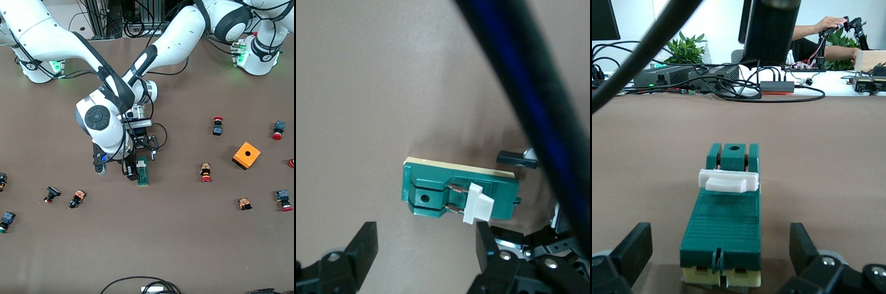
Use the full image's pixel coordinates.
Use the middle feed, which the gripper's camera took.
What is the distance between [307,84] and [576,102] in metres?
0.274

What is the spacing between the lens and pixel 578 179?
6.23 inches

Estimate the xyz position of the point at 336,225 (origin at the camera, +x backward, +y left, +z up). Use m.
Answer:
(-0.302, 0.138, -0.101)

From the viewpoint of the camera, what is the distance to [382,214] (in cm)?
28.9

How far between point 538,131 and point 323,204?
264mm

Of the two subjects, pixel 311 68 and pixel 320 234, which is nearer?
pixel 311 68

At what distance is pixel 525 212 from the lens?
26.7cm

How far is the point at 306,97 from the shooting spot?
25.4 cm

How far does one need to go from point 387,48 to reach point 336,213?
0.208 meters

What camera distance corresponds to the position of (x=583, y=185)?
15.7 centimetres

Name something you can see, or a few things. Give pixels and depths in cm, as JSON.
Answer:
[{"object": "switch", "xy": [459, 196], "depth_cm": 23.8}]

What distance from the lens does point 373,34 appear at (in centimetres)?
22.8

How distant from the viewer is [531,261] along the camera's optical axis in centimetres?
21.0

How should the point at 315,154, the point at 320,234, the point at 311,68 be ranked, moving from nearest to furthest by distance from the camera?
the point at 311,68
the point at 315,154
the point at 320,234

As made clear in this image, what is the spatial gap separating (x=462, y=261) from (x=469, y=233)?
0.044 meters

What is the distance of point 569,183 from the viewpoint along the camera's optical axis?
6.34 inches

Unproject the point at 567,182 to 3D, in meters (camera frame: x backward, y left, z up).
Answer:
(-0.162, -0.085, -0.025)

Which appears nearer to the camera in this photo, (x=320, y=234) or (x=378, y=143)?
(x=378, y=143)
